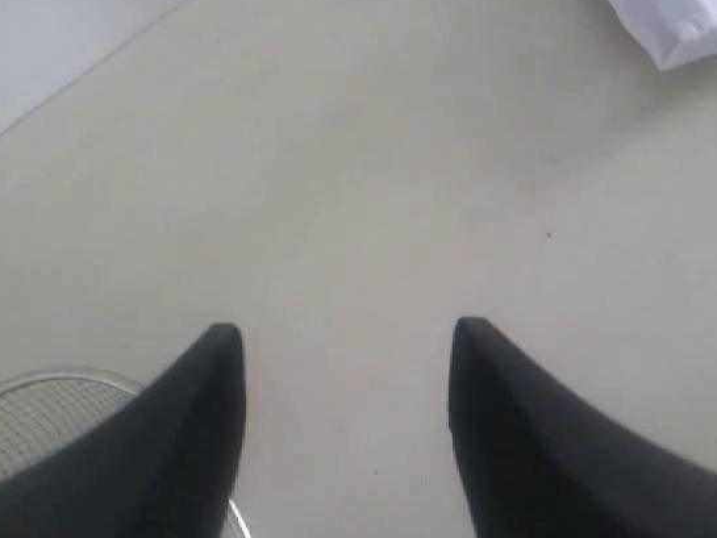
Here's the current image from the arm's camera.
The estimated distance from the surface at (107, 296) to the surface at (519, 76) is 0.31 meters.
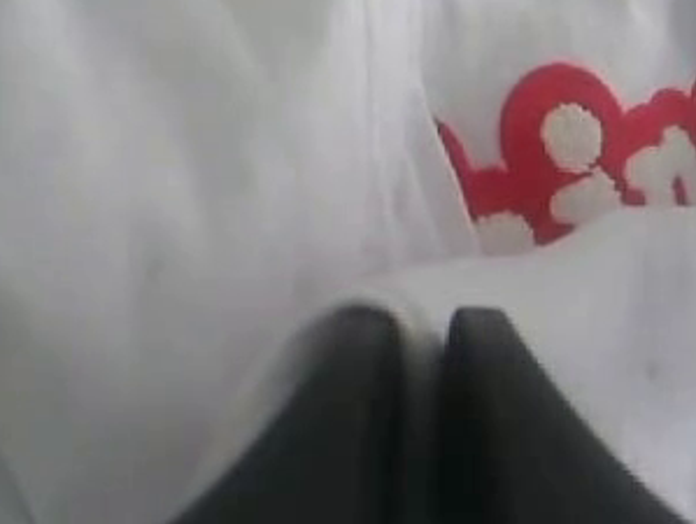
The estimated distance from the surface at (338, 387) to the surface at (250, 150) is 0.14 meters.
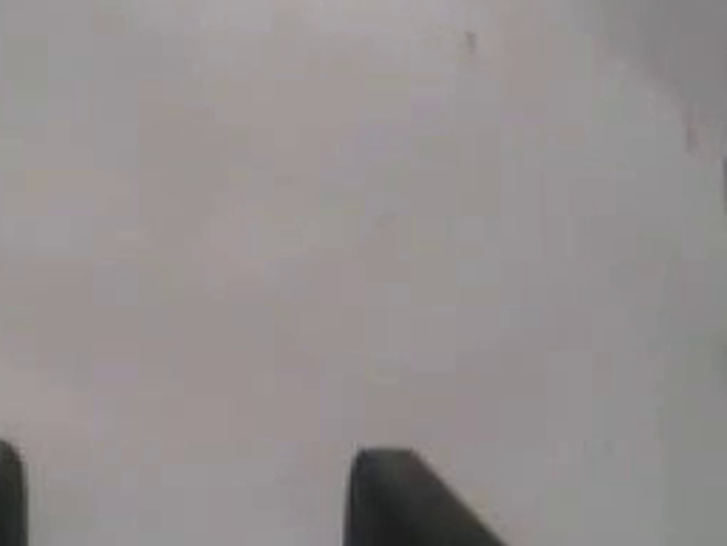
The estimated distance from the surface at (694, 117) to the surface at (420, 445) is 0.09 meters.
